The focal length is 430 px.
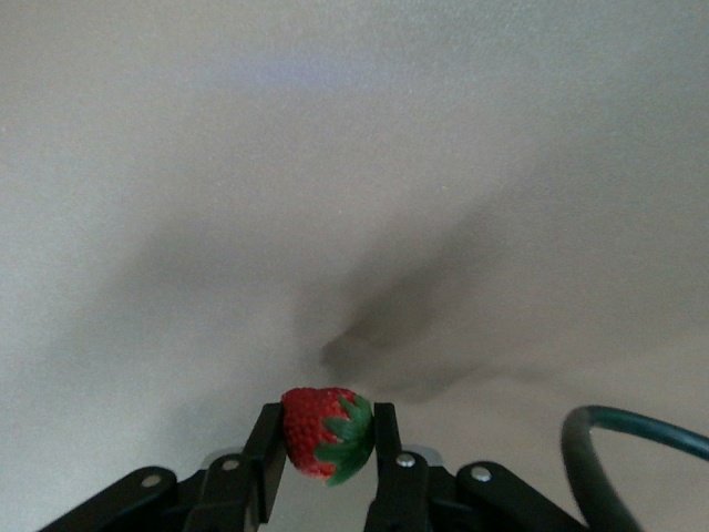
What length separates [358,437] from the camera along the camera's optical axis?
0.452ft

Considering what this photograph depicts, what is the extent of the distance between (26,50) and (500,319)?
0.628ft

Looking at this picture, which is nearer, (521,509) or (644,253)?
(521,509)

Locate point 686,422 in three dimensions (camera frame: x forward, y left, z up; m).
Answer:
(0.176, -0.136, -0.064)

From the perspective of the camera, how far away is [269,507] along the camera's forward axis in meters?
0.128

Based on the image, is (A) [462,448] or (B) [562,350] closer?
(B) [562,350]

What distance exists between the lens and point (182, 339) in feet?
0.584

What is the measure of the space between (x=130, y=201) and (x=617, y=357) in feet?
0.646

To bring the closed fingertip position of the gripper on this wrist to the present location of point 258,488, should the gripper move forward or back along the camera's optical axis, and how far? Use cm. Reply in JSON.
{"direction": "back", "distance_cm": 4.3}

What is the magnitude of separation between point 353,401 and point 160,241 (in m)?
0.095

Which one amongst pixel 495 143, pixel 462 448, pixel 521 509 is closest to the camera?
pixel 521 509

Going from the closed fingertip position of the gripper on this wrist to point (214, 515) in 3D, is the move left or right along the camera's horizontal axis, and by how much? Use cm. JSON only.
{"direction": "left", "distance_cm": 1.9}

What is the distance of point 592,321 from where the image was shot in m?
0.163

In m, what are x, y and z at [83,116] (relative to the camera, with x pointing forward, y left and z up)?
(0.149, 0.096, 0.053)

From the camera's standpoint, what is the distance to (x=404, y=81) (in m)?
0.138

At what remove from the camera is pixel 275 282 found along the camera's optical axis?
166 mm

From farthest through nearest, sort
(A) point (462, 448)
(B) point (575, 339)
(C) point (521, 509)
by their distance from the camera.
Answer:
(A) point (462, 448) > (B) point (575, 339) > (C) point (521, 509)

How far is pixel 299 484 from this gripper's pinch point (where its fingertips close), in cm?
6.0

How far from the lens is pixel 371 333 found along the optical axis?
17.1 centimetres

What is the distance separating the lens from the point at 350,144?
0.147 metres

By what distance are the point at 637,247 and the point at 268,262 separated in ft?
0.441

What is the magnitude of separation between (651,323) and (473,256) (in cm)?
7.4

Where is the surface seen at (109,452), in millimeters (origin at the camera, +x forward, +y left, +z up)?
(203, 119, -89)

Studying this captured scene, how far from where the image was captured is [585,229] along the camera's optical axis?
0.151 meters

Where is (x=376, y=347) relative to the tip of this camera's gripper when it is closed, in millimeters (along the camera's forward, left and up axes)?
(9, -18, 28)

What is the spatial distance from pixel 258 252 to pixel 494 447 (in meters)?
0.132

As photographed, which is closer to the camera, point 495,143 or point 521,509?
point 521,509
